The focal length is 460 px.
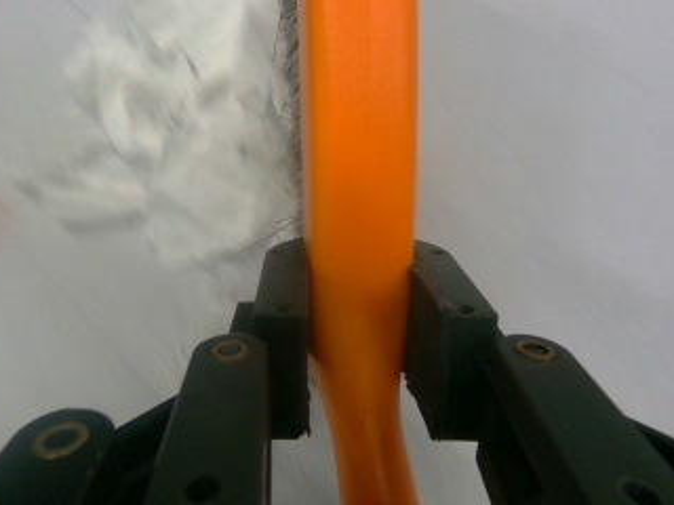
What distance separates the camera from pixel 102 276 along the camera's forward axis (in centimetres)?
17.4

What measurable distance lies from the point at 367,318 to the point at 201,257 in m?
0.10

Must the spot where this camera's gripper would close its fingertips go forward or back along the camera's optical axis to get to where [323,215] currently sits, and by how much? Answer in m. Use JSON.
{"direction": "back", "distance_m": 0.022}

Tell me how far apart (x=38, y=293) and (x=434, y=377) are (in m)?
0.17

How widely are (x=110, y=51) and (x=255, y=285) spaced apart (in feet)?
0.42

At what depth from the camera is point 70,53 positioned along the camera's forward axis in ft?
0.66

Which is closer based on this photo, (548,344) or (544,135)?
(548,344)

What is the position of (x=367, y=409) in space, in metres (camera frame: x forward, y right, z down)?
(0.095, 0.006, 0.032)

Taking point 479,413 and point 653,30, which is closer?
point 479,413

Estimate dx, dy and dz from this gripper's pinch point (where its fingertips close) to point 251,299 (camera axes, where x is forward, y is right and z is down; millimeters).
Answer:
(53, -34, 11)

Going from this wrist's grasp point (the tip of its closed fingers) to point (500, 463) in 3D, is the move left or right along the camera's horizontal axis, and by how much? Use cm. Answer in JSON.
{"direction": "right", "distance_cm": 2.2}

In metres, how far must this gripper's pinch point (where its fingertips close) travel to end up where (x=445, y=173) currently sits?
0.07

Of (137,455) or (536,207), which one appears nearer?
(137,455)

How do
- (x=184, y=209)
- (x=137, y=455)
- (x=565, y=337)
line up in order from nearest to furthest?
1. (x=137, y=455)
2. (x=565, y=337)
3. (x=184, y=209)

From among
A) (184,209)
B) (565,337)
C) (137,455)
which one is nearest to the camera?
(137,455)

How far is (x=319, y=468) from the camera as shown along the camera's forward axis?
15.2 cm

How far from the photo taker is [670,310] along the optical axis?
0.499 feet

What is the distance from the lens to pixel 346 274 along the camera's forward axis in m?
0.09

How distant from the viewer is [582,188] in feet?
0.53

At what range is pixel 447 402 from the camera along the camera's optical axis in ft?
0.26

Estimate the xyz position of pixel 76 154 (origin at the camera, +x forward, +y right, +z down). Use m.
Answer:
(0.186, -0.109, -0.041)

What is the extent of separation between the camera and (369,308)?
9.2 cm

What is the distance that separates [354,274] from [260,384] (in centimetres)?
3.4

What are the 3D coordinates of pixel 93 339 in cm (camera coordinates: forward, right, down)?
(16.8, -9.2, 3.3)

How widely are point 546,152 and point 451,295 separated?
11.0 centimetres

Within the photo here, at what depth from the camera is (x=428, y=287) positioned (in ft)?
0.28

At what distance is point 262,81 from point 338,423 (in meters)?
0.14
